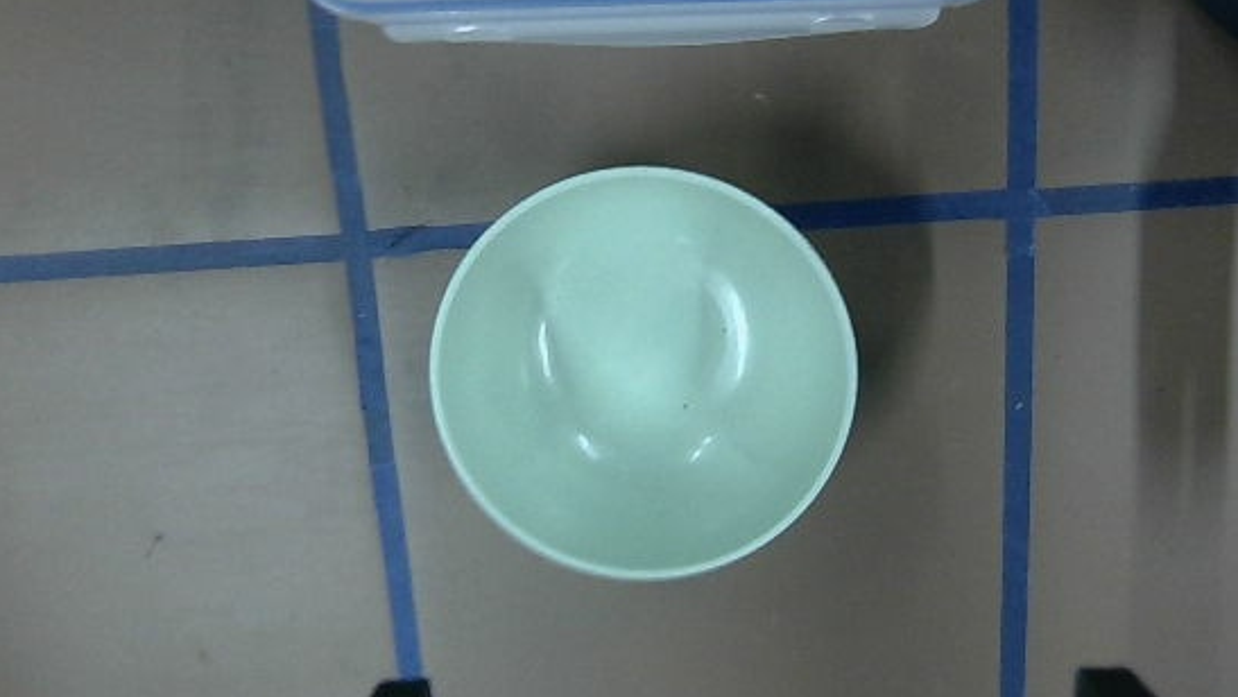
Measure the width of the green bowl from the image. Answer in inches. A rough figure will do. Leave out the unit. 5
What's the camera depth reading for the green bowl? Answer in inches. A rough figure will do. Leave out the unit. 15
